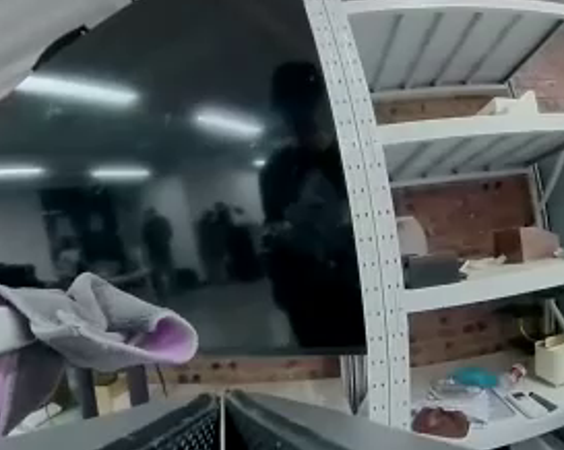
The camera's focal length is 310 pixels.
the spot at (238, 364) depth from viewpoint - 141 centimeters
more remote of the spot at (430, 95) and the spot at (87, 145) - The spot at (430, 95)
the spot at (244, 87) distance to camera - 49 centimeters
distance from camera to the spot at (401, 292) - 80 centimeters
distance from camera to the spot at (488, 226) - 149 centimeters
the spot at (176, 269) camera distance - 52 centimeters
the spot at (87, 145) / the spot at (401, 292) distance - 83 centimeters
